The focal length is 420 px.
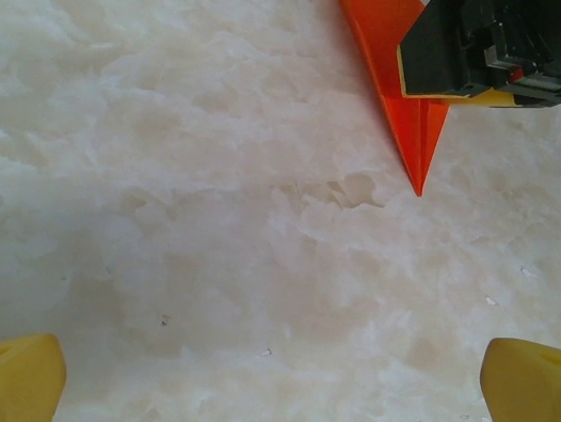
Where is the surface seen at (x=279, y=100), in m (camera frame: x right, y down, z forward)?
(0.000, -0.079, 0.300)

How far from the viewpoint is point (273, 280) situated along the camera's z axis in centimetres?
24.7

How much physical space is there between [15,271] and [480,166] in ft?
1.138

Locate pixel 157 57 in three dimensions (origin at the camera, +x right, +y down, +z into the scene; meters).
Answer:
(-0.081, -0.102, 0.273)

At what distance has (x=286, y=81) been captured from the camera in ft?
1.015

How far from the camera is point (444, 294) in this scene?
29.3 centimetres

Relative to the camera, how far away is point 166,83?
0.880 ft

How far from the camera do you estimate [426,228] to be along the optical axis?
1.017 feet

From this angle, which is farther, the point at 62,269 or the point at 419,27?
the point at 419,27

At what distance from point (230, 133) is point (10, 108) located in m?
0.126

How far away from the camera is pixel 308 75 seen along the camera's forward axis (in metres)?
0.321

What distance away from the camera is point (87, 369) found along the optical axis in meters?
0.194

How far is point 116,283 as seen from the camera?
8.36 inches

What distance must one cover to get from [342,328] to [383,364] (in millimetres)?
33

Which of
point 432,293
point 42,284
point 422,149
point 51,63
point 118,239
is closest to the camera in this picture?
point 42,284

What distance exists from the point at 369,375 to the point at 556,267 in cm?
20.9

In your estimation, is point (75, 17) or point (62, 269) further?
point (75, 17)

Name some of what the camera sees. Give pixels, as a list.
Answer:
- plane [394,51]
